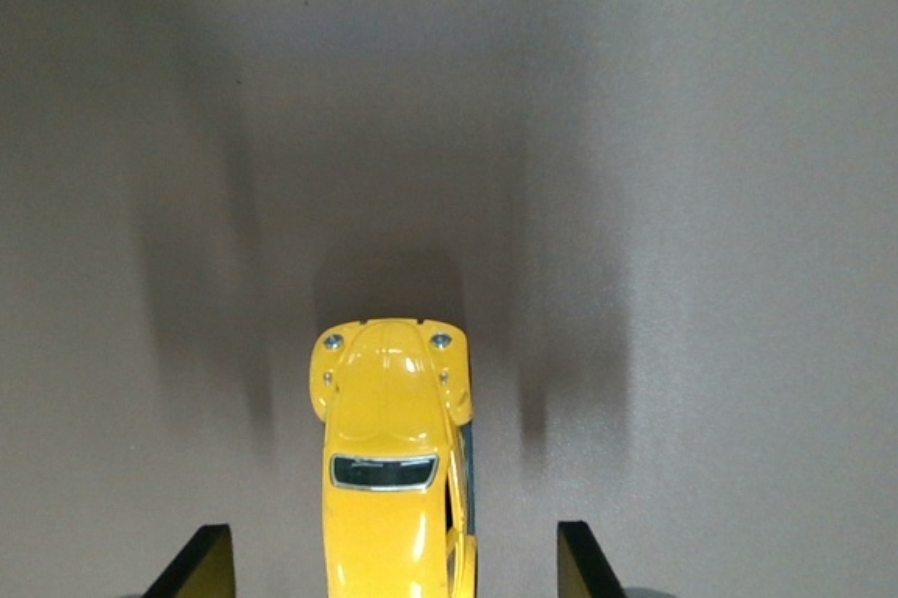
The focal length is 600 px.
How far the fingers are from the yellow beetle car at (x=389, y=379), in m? 0.046 m
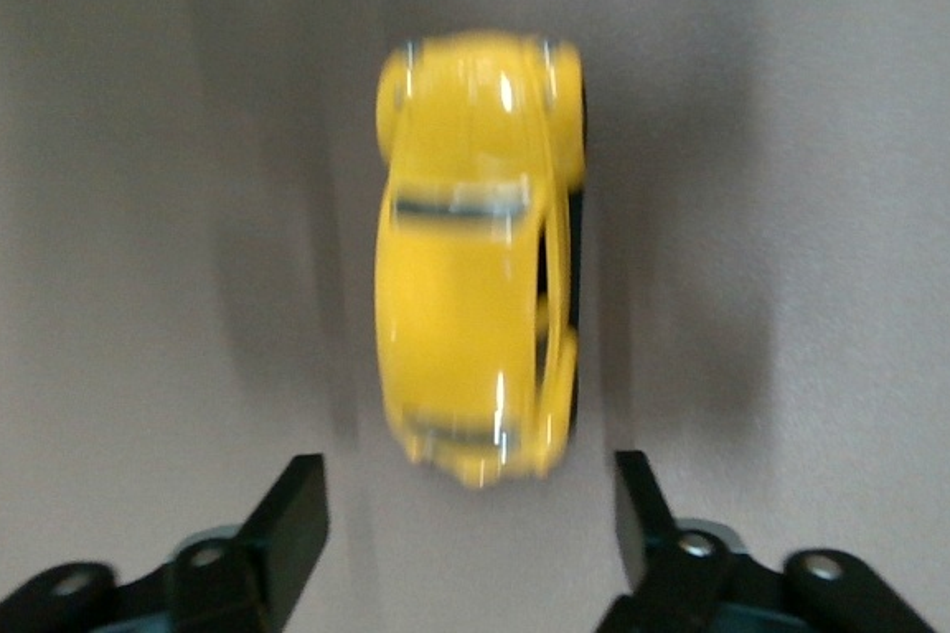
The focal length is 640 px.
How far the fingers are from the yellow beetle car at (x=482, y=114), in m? 0.093 m
